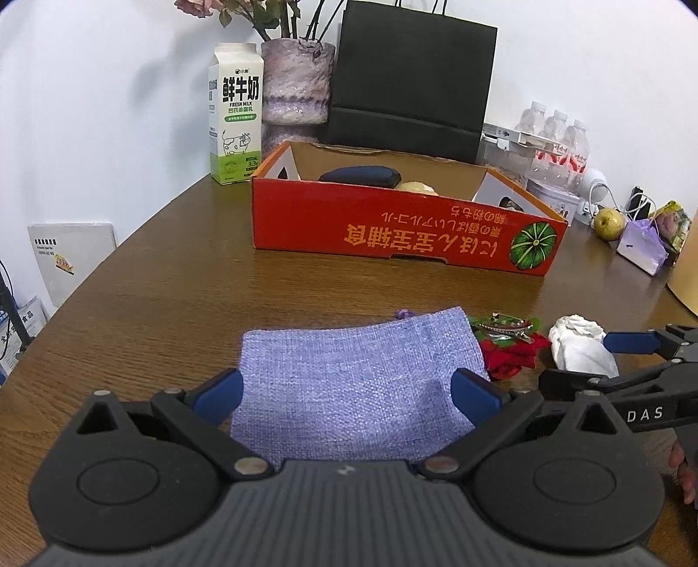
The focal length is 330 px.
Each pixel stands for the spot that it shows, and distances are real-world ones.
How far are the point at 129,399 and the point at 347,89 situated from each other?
0.505 meters

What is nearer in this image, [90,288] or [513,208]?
[90,288]

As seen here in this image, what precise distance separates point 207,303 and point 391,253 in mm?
174

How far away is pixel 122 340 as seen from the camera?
18.7cm

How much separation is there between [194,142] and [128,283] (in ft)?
1.587

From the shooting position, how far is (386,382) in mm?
174

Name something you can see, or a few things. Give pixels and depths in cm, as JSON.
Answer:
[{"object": "crumpled white tissue", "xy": [576, 331], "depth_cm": 21.9}, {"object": "dark case", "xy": [361, 175], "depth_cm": 29.8}, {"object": "metal clip", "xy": [506, 330], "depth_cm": 18.1}, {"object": "orange cardboard box", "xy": [393, 222], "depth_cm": 29.0}, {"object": "lilac woven pouch", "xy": [361, 375], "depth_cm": 17.9}, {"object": "black paper bag", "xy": [414, 78], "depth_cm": 43.6}]

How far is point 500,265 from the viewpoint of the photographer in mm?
320

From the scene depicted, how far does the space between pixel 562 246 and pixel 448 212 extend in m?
0.289

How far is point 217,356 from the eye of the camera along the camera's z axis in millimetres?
191

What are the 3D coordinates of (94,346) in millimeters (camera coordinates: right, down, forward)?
(-178, 39, 177)

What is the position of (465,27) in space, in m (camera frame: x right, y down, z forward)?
(0.191, -0.427, 0.371)

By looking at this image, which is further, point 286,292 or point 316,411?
point 286,292

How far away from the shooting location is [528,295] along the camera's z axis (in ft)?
0.960

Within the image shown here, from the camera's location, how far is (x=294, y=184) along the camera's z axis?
0.873ft

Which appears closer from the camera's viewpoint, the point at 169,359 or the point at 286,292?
the point at 169,359

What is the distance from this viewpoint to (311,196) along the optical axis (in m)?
0.273

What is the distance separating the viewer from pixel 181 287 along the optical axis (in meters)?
0.245
